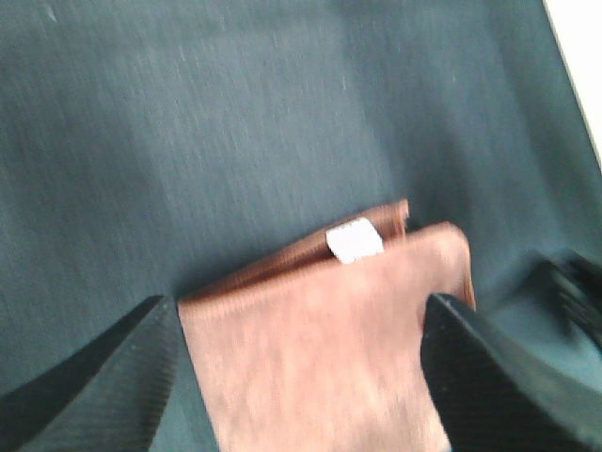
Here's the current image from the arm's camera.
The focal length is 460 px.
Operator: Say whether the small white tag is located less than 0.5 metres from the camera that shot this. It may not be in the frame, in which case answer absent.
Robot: yes
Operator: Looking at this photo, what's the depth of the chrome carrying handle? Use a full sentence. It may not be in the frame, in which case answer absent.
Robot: absent
